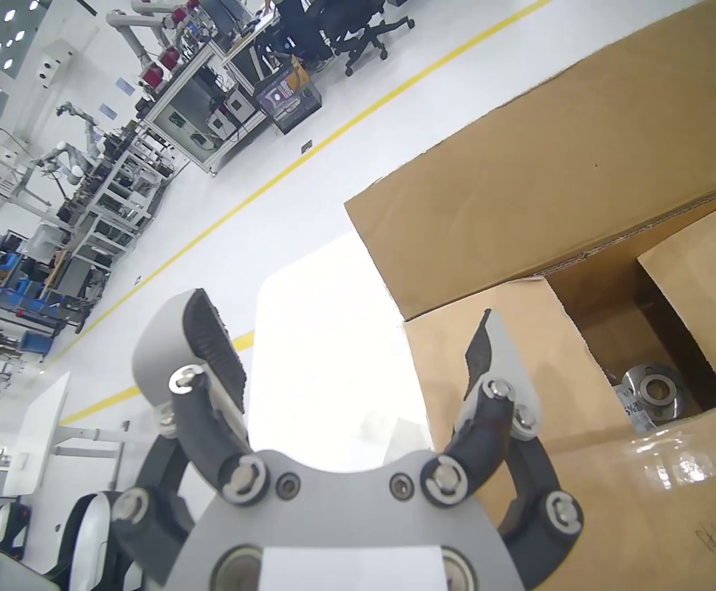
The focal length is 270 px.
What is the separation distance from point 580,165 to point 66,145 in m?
5.342

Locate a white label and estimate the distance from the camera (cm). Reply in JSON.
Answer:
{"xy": [349, 569], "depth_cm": 4.7}

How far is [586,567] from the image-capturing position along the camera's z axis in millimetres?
125

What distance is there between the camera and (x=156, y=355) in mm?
87

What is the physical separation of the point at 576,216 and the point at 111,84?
661.0 cm

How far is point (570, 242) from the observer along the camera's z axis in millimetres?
199

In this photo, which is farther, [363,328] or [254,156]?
[254,156]

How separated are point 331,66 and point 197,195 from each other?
208.7 cm

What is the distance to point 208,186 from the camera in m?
3.104

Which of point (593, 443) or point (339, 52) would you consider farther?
point (339, 52)

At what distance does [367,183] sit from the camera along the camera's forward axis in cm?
158.0

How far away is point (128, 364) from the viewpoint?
237.2cm

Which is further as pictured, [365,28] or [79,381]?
[79,381]

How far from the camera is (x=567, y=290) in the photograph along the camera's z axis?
0.790 feet

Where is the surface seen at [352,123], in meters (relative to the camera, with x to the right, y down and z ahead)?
(0.024, -1.304, 1.955)

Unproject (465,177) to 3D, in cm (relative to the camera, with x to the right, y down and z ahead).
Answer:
(9.4, -9.9, 21.4)

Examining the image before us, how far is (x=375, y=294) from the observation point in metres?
0.485

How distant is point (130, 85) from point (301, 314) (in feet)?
20.176
